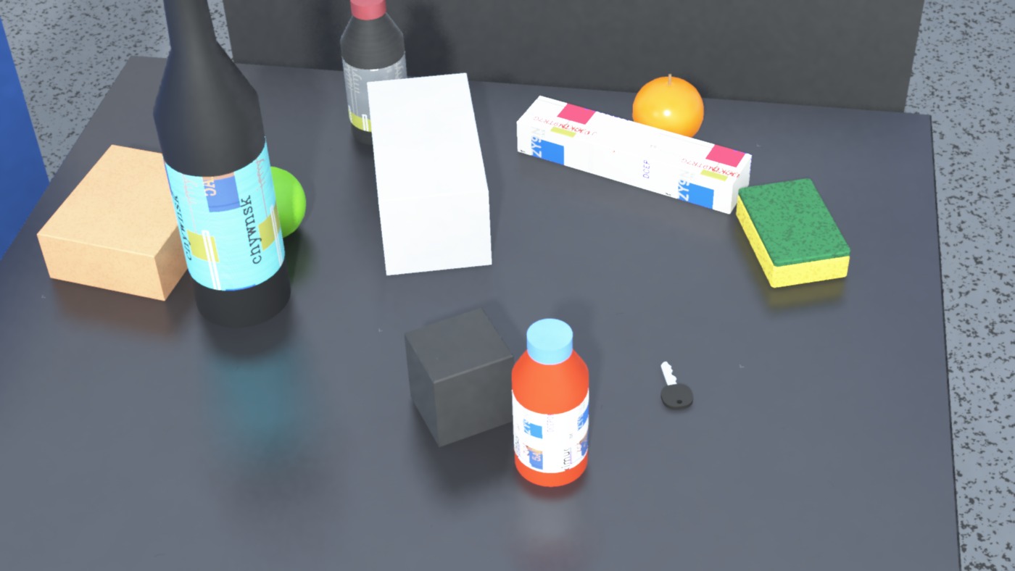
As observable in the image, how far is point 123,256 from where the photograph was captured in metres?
1.18

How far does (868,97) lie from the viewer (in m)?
1.68

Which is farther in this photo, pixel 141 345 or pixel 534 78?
pixel 534 78

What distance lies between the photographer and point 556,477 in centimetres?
103.8

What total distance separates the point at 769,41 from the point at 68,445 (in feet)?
3.01

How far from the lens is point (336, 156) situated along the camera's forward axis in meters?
1.33

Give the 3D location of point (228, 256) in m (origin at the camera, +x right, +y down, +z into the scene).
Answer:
(-0.211, -0.022, 1.124)

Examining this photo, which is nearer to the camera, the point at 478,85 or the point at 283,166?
the point at 283,166

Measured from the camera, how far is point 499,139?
4.422 feet

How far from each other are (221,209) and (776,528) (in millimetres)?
457

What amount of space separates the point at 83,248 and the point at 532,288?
0.36 metres

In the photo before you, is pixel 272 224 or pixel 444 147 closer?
pixel 272 224

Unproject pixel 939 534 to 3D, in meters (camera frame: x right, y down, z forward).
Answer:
(0.291, 0.168, 1.004)

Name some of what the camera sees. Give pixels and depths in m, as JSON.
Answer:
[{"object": "bottle", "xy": [369, 59], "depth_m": 1.285}]

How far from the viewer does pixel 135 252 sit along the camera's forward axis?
3.842 ft

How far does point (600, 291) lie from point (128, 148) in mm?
423

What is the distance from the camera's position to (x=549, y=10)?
5.492 feet

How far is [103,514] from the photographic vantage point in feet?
3.40
